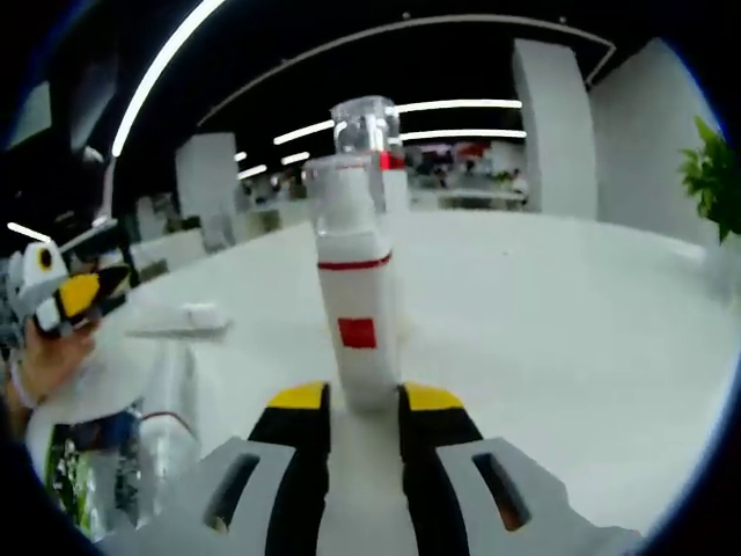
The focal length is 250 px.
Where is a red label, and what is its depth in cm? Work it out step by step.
Position in the image: (356, 330)
Edge pixels: (340, 333), (374, 333)
Apparent span = 374 - 340 = 34 px
True span: about 1.4 cm
Depth = focal length * true span / apparent span = 250 * 1.4 / 34 = 10.3 cm
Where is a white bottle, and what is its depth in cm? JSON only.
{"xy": [353, 249], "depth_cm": 8.4}
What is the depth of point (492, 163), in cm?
348.3
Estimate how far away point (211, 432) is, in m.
0.10
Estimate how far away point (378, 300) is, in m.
0.09
